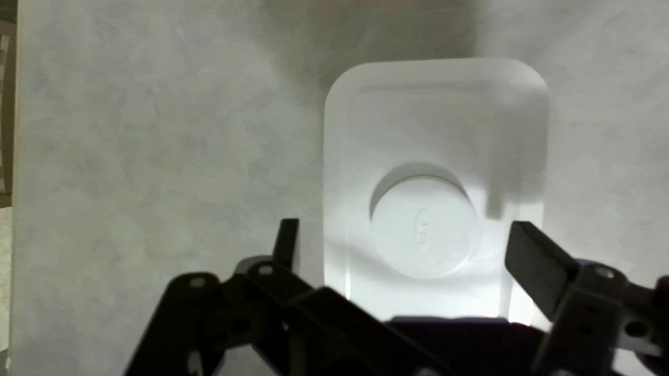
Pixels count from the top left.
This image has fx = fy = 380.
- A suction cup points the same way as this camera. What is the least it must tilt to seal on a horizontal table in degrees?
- 19 degrees.
